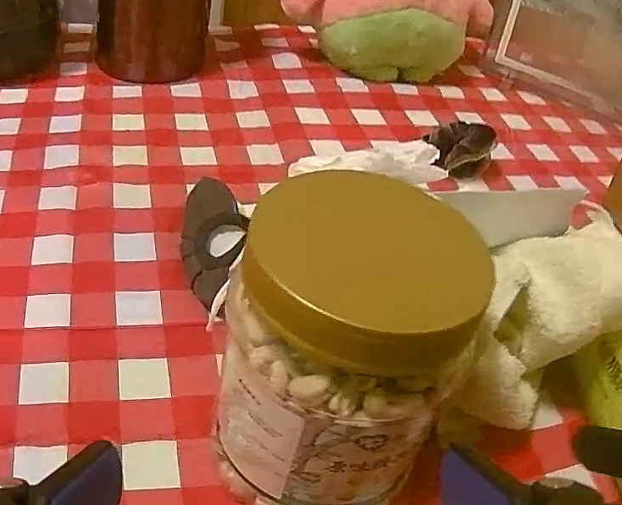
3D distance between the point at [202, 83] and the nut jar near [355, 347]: 45.0 cm
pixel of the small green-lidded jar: no small green-lidded jar in this image
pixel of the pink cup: not found
